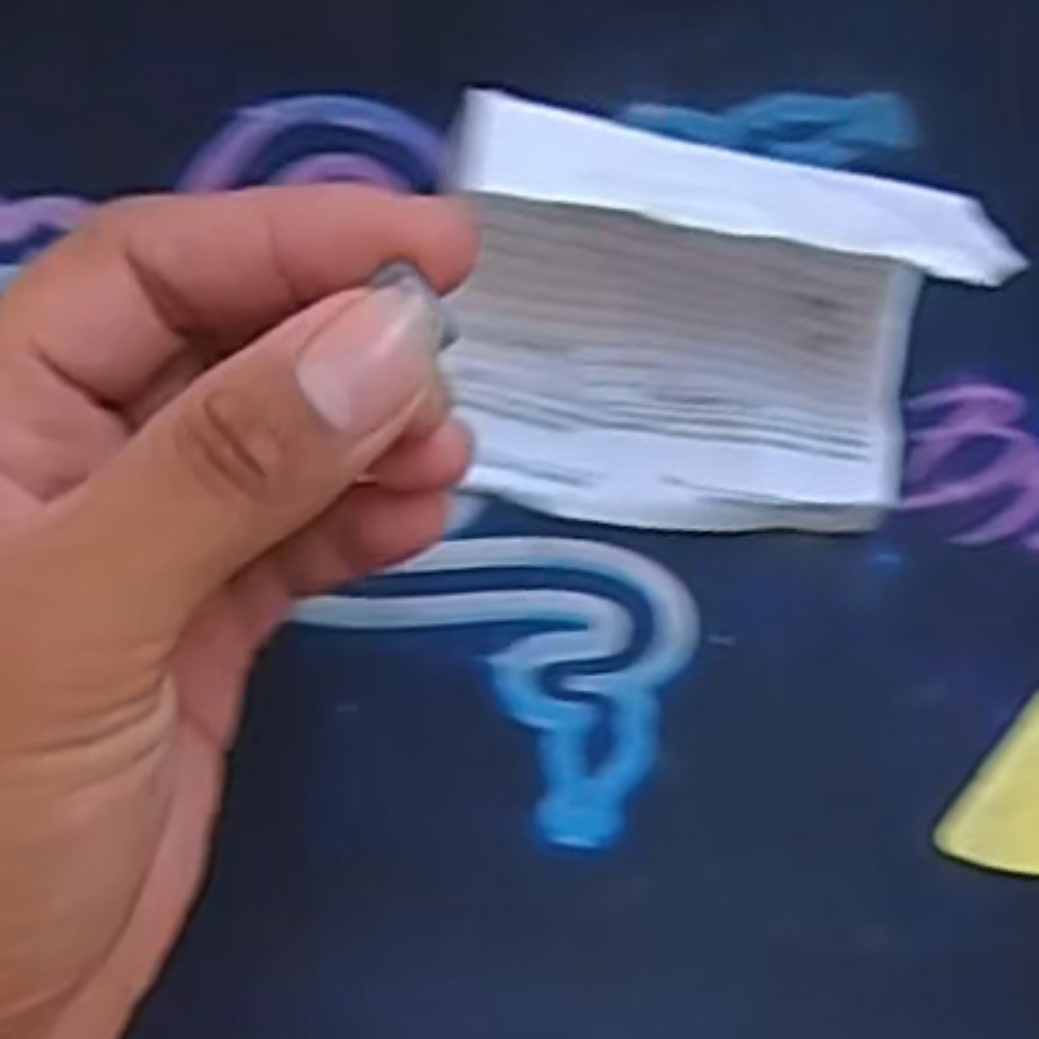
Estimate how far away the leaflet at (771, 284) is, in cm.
31.0
